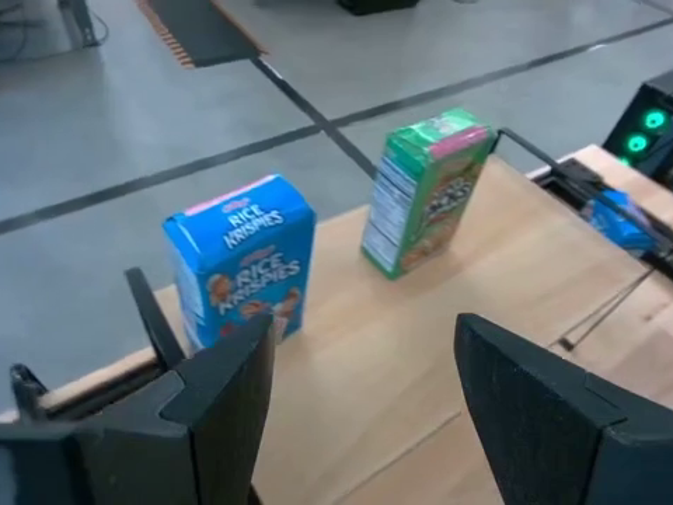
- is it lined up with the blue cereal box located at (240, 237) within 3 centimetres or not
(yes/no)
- No
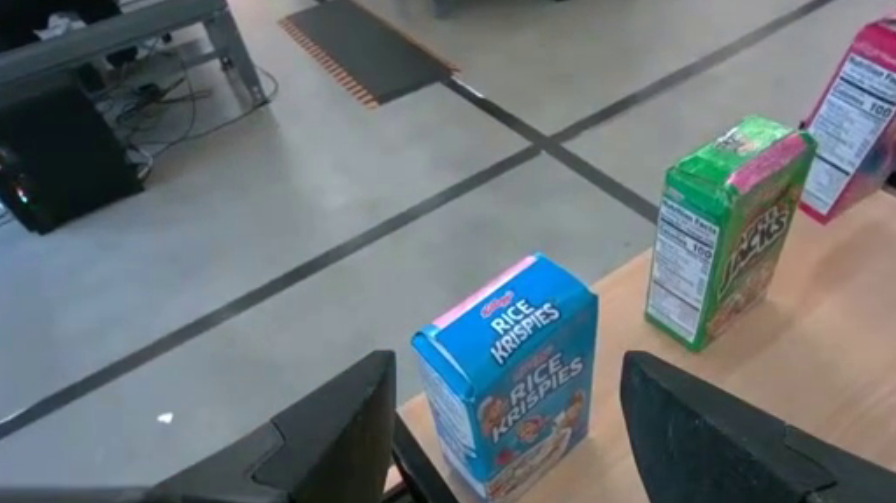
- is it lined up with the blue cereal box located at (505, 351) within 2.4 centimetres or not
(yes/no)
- No
